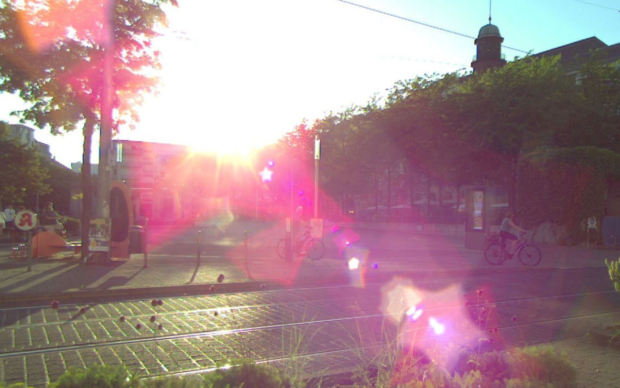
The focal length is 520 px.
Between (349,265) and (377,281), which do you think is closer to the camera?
(377,281)

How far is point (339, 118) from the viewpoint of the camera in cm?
5190

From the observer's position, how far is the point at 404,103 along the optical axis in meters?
42.6

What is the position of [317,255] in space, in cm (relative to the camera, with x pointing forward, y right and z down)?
(1787, 27, 206)

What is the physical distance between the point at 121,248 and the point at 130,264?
260cm

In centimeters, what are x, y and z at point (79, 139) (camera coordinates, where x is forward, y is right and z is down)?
(1603, -706, -158)

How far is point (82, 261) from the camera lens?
14.1 metres

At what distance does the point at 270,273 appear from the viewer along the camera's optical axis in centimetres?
1110

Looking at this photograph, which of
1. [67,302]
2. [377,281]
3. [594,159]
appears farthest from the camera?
[594,159]

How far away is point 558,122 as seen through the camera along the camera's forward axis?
104 feet

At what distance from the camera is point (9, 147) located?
97.3 feet

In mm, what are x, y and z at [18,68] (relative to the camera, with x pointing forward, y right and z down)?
(13863, -7689, -3173)

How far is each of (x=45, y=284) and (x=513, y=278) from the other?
33.7 ft

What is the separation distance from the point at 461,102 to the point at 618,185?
38.6 feet

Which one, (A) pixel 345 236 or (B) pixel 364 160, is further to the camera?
(B) pixel 364 160

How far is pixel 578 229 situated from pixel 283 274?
20.9 meters

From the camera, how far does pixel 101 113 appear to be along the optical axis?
46.7 feet

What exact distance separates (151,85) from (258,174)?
199ft

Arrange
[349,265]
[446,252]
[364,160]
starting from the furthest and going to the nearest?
[364,160] > [446,252] > [349,265]

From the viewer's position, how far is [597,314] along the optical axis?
761 centimetres

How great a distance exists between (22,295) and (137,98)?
7.86 m

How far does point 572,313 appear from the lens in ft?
25.6
